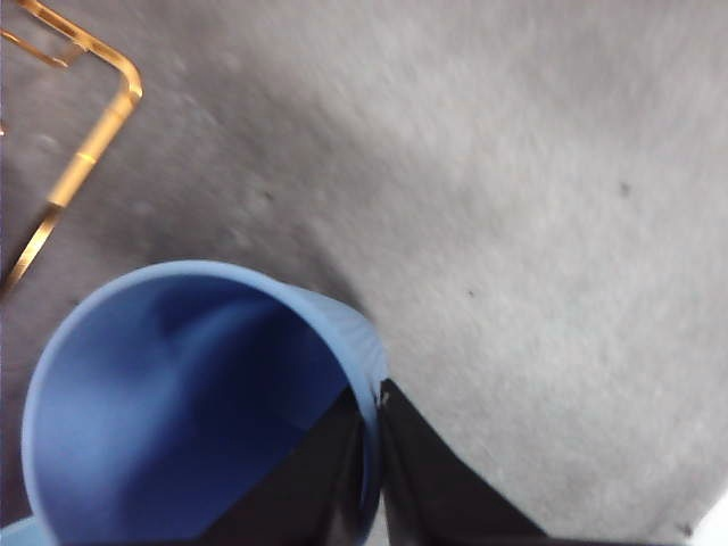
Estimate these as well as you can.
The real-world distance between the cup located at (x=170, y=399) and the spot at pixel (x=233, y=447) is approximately 0.03 m.
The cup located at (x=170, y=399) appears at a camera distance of 0.15 m.
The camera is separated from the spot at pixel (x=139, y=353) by 0.13 m.
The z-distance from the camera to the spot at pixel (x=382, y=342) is 0.24 m.
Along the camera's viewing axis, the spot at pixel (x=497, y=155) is 0.24 m out.
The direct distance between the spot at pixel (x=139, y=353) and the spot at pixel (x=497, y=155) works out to 0.18 m.
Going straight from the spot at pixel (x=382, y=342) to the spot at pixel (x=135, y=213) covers 0.13 m.
